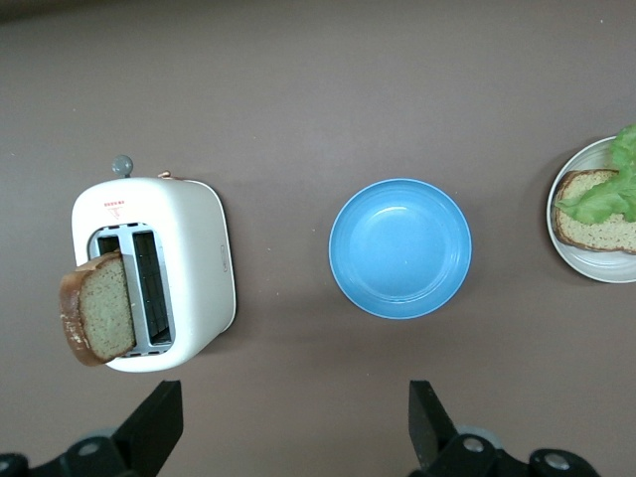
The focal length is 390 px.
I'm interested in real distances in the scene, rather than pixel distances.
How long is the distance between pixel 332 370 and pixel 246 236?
0.240m

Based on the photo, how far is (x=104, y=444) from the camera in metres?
0.106

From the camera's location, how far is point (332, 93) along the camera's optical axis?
0.544m

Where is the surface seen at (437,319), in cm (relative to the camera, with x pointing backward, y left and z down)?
(-56.5, -17.1, 11.3)

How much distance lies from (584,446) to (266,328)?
1.655 ft

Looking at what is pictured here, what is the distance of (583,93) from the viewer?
52.1 cm

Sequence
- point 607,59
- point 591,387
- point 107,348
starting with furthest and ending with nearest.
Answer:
1. point 591,387
2. point 607,59
3. point 107,348

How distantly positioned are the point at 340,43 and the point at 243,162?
0.216 m

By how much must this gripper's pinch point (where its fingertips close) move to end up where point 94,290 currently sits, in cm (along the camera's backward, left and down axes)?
(-21.4, 21.3, -1.5)

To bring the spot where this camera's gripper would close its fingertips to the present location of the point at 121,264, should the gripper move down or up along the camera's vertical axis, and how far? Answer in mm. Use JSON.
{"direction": "up", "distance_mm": 37}

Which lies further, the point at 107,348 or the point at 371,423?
the point at 371,423

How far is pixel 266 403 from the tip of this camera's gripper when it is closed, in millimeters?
477

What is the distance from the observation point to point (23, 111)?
22.80 inches

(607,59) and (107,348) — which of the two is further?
(607,59)

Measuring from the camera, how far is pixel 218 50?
1.802ft

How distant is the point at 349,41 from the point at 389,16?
2.49 inches

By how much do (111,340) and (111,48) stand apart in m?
0.430

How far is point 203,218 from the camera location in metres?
0.483

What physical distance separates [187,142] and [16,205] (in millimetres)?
293

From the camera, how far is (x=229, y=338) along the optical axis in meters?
0.590

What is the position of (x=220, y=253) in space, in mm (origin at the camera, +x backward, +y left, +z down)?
(-523, 137, 15)

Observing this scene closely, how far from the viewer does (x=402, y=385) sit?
1.895 feet

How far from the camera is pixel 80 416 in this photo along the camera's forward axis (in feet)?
2.038

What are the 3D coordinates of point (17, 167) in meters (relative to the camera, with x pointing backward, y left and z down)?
(-0.589, 0.468, -0.116)

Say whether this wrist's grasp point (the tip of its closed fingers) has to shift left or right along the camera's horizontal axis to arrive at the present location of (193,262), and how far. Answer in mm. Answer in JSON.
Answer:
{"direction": "left", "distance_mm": 135}

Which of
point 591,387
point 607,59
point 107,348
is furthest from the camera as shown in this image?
point 591,387
